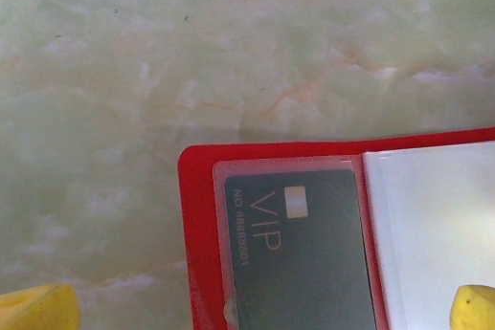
Question: Which gripper-frame move puts the fingers right at the dark credit card marked VIP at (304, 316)? No need to be exact. Spell it out.
Answer: One centimetre right, four centimetres down, two centimetres forward.

Question: Which gripper-frame move puts the fingers right at the red cover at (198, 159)? No need to be exact. Spell it out.
Answer: Two centimetres left, one centimetre up, four centimetres forward.

